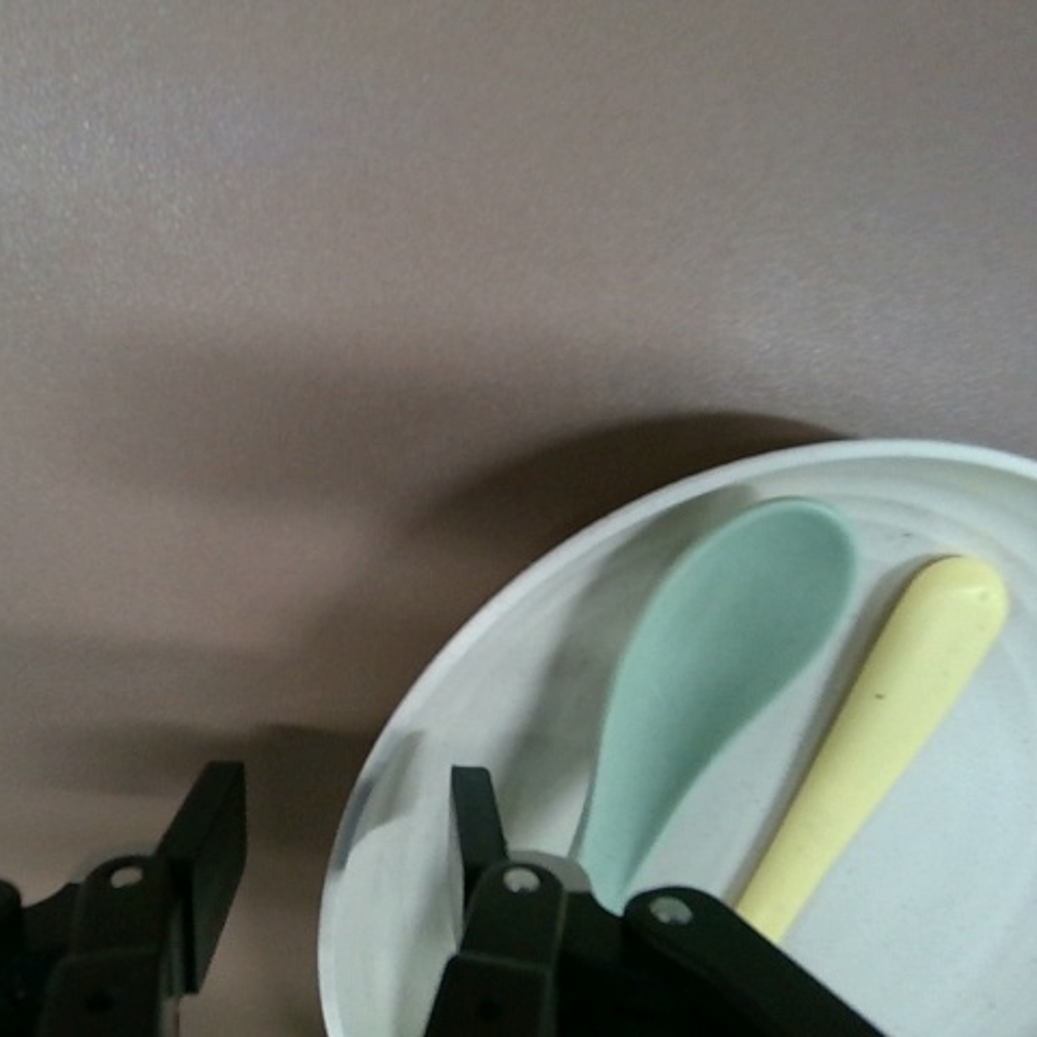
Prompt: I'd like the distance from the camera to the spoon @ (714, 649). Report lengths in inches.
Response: 6.6 in.

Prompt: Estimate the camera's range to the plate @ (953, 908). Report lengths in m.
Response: 0.203 m.

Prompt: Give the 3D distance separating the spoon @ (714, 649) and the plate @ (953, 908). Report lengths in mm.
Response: 107 mm.

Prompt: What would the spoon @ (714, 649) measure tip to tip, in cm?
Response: 7.7 cm.

